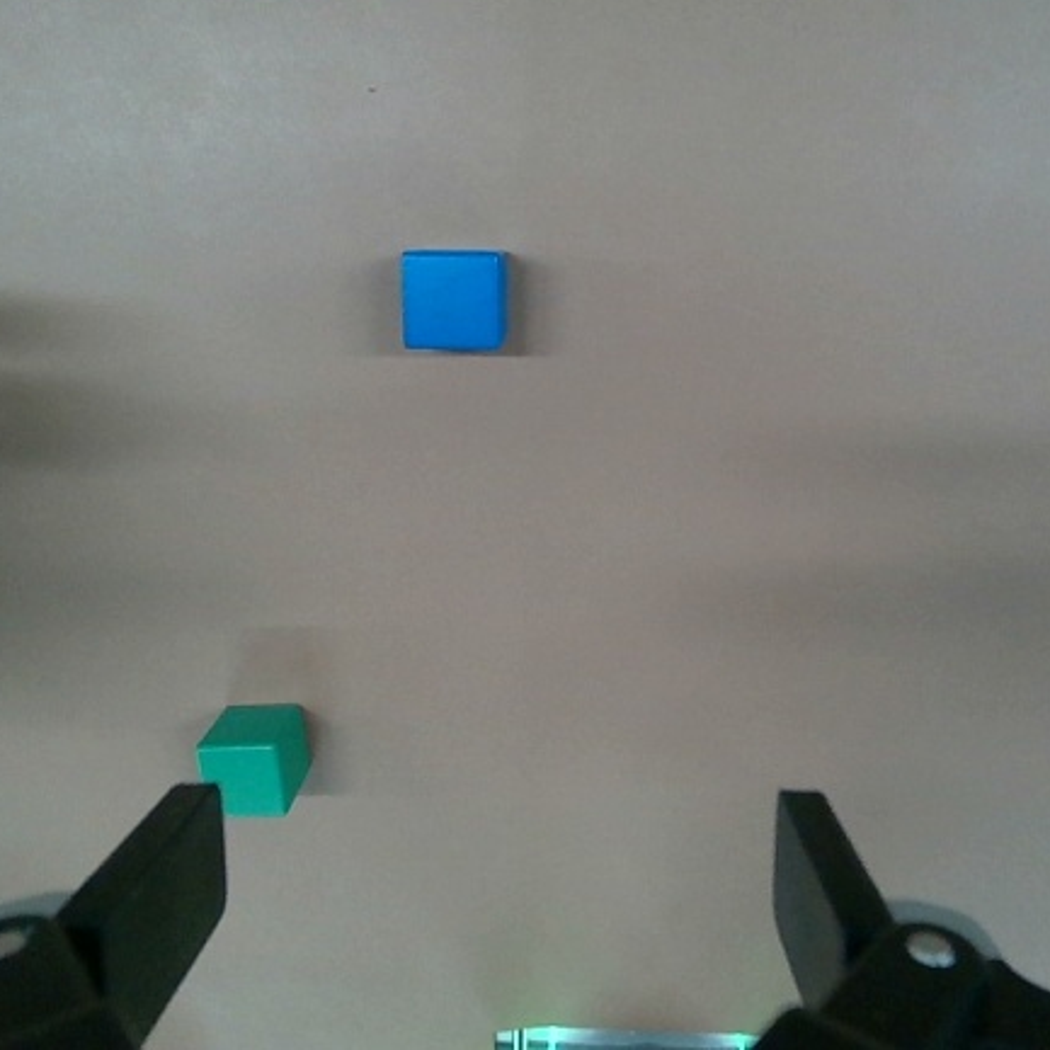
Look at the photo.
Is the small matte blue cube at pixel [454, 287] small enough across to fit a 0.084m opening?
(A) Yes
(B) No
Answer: A
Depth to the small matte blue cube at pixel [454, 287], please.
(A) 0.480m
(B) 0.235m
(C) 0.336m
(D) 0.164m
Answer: A
